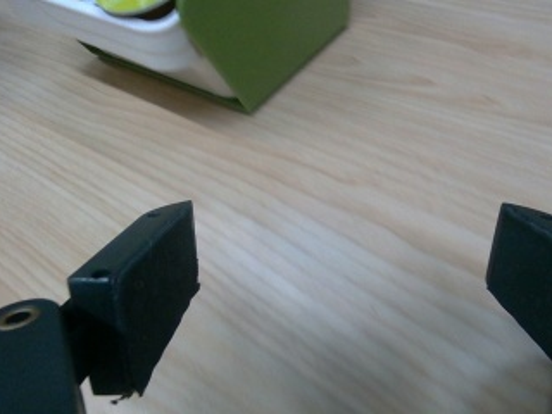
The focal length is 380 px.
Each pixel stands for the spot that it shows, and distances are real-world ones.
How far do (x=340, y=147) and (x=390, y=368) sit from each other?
0.353 feet

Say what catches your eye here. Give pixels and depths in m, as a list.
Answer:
- box (259,33): 0.186 m

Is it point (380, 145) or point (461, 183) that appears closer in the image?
point (461, 183)

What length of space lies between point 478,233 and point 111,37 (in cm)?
17.9

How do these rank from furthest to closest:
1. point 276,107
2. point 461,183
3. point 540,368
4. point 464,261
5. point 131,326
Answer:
1. point 276,107
2. point 461,183
3. point 464,261
4. point 540,368
5. point 131,326

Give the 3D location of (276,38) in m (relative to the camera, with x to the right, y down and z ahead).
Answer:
(0.001, -0.089, 0.199)

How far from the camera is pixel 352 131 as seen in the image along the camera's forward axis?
195mm

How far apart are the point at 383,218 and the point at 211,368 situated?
0.090 meters

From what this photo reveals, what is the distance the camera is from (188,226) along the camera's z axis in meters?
0.087

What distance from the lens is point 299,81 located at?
0.229m

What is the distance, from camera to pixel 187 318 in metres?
0.140

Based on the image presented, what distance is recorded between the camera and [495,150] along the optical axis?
176mm

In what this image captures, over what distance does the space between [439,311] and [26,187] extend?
197mm

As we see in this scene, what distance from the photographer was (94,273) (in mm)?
63

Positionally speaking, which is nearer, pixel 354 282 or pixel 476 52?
pixel 354 282

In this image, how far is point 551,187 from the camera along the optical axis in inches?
6.26

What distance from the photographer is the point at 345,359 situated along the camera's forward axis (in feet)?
0.408

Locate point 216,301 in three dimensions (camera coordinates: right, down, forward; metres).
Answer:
(-0.022, 0.035, 0.143)
